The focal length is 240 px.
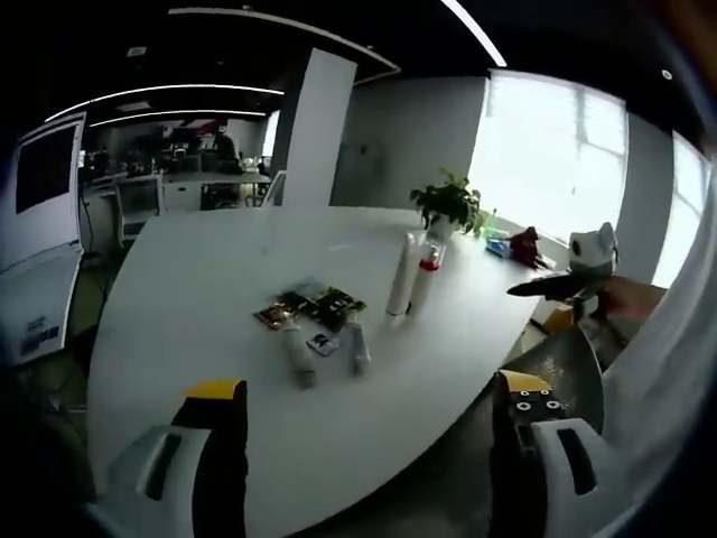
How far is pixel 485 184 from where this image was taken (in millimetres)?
2301

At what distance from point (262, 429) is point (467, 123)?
3081mm

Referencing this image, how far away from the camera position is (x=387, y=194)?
3.276 m

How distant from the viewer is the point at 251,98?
4306 mm

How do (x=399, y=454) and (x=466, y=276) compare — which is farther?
(x=466, y=276)

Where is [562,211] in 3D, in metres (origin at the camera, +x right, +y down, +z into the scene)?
(1.986, -0.572, 1.681)

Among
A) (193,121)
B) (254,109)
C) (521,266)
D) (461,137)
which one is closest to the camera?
(521,266)

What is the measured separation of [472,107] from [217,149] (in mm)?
4106

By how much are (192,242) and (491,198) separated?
8.778 ft

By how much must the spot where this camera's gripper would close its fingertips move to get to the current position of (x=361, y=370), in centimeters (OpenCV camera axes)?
(0.0, 10.0, 20.6)

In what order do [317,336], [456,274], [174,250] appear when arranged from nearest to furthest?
[317,336] < [174,250] < [456,274]

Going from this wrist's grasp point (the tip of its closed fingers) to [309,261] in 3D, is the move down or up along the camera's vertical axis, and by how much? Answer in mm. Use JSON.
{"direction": "up", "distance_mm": 70}

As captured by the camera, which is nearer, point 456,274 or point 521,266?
point 456,274

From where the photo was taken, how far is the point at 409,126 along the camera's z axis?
2.805 m

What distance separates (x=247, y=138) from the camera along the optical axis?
485.2 cm

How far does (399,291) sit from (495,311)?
1.148 ft

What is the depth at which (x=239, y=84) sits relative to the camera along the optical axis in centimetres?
336.2

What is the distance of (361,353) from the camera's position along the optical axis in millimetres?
329

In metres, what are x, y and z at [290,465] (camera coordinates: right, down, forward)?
(-0.077, 0.208, 0.178)

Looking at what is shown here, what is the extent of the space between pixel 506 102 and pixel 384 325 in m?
2.923

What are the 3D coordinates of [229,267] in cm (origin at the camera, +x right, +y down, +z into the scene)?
(-33.3, -0.4, 52.3)

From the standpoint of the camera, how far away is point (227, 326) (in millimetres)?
348

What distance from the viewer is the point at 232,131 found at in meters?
4.473

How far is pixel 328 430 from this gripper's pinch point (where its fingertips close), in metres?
0.180

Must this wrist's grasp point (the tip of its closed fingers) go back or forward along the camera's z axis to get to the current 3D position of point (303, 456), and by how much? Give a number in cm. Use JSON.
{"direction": "forward", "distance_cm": 6.7}

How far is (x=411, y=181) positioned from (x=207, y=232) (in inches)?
107.88

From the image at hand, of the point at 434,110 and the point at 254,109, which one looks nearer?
the point at 434,110
